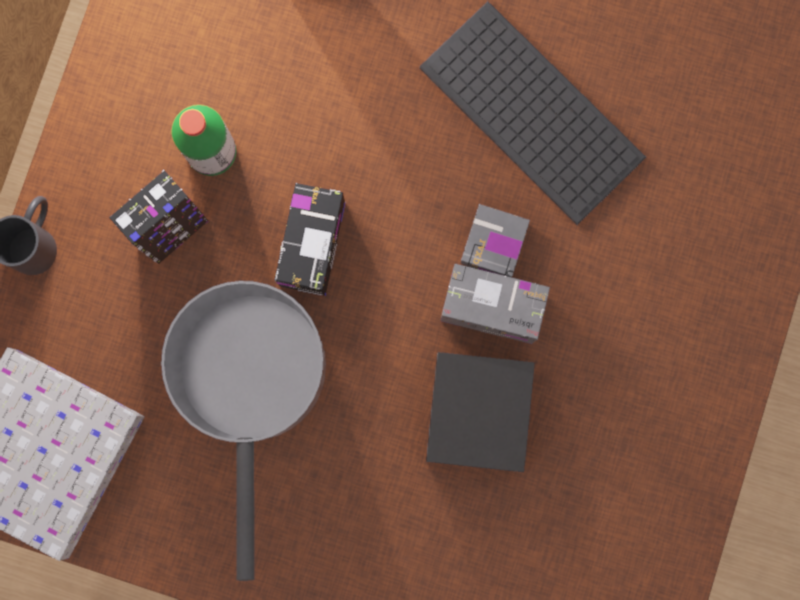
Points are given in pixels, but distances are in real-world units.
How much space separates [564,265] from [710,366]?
0.23 m

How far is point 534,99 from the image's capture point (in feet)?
5.96

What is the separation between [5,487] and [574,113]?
2.914 feet

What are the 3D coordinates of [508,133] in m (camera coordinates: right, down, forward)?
(0.145, -0.222, 1.809)

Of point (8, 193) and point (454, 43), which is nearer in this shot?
point (454, 43)

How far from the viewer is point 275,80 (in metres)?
1.83

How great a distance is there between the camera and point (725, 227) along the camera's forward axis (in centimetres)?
181.2

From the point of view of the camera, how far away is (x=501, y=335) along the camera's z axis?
1.79m

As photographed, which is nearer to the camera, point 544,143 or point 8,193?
point 544,143

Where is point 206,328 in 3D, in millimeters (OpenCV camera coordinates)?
(-256, 38, 1795)

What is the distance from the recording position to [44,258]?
176.4cm

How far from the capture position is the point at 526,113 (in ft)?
5.95

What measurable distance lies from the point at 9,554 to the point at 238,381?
0.92 m

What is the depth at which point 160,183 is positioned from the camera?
1637 mm

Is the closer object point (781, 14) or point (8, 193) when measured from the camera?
point (781, 14)

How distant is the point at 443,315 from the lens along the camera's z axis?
1.72m

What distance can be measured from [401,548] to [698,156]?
0.66m
